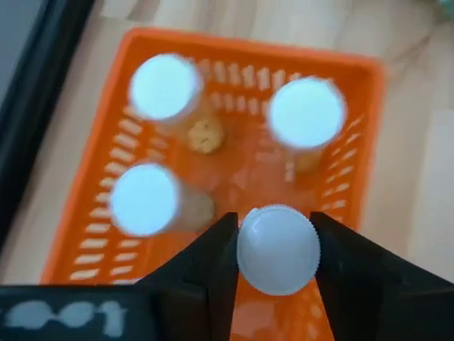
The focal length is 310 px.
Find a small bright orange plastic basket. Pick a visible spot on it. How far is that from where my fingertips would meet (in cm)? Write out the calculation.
Where the fingertips would meet: at (278, 227), depth ≈ 11.0 cm
Small bright orange plastic basket: at (97, 256), depth ≈ 13.3 cm
Forward = object depth - fingertip depth = 13.3 - 11.0 = 2.3 cm
Right of the fingertips ≈ -7.7 cm
Down from the fingertips ≈ 1.7 cm
Straight-line distance = √(forward² + right² + down²) = √(2.3² + (-7.7)² + 1.7²) = 8.2 cm
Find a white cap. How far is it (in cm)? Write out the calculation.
Position in the image: (278, 240)
Edges: (279, 206), (279, 295)
Size in pixels = 295 - 206 = 89 px
Actual size ≈ 2.5 cm
Depth = focal length × actual size / size in pixels = 310 × 2.5 / 89 = 8.7 cm
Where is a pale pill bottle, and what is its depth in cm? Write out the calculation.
Position in the image: (168, 99)
Edges: (165, 128), (200, 73)
Size in pixels = √((200 - 165)² + (128 - 73)²) = 65 px
Actual size ≈ 2.4 cm
Depth = focal length × actual size / size in pixels = 310 × 2.4 / 65 = 11.4 cm
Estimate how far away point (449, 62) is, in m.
0.16
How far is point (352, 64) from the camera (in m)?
0.11
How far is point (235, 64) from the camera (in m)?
0.13
